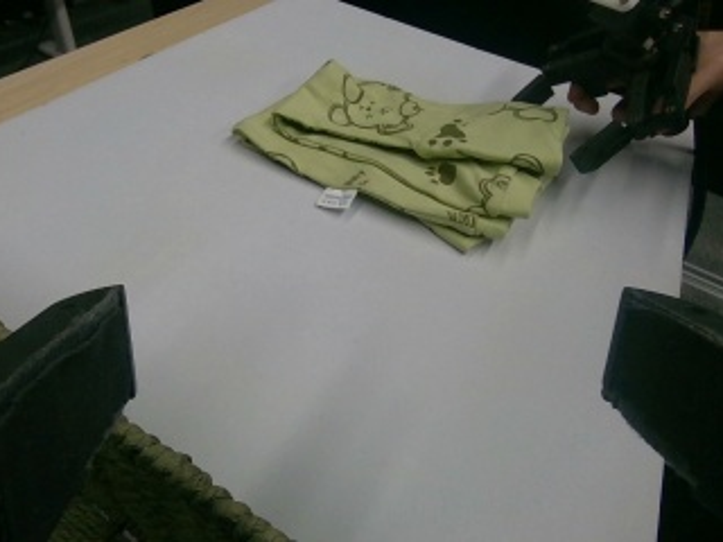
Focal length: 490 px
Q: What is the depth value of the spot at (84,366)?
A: I'd say 0.07 meters.
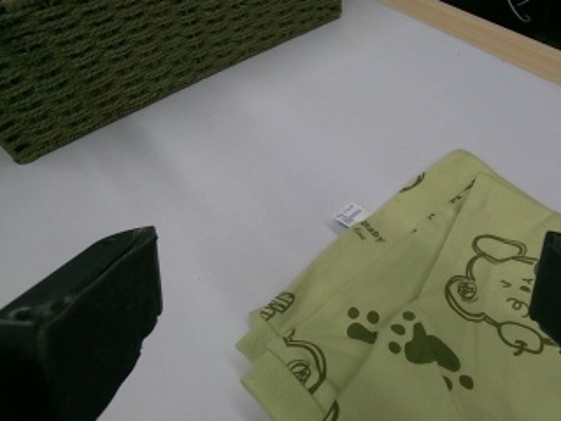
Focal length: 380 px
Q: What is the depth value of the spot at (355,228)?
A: I'd say 0.26 meters.
